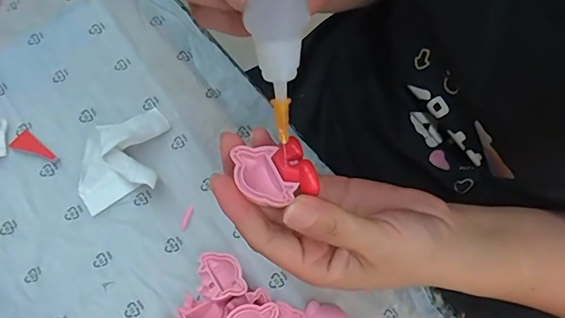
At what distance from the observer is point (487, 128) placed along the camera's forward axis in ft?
0.929

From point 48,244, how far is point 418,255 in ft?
0.766

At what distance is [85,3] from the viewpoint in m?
0.361

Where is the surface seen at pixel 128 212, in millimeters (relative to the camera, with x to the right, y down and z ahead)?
(-102, 36, 304)

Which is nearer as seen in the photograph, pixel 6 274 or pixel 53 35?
pixel 6 274

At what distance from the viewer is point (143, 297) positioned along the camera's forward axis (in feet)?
0.940

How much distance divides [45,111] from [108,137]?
0.070 metres

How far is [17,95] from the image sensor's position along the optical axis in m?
0.339

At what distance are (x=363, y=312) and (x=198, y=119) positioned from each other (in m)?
0.169

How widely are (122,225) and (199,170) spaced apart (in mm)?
62

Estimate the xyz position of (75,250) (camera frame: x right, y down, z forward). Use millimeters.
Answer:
(-135, 60, 298)

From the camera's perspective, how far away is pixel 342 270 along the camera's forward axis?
0.223 meters

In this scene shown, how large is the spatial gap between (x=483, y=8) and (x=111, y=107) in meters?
0.248

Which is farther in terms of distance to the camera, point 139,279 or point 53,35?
point 53,35

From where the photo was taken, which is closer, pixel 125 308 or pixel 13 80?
pixel 125 308

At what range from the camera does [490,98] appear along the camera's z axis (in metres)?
0.272

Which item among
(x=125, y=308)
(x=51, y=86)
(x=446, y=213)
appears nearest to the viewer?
(x=446, y=213)

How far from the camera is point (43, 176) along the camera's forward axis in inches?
12.47

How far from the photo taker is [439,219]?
241 mm

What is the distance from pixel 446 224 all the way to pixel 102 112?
0.792 ft

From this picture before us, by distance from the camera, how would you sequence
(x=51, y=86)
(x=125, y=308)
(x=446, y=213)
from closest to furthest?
(x=446, y=213) → (x=125, y=308) → (x=51, y=86)

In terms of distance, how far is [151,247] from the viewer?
297mm

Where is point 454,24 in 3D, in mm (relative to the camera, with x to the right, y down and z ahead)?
(103, -80, 282)
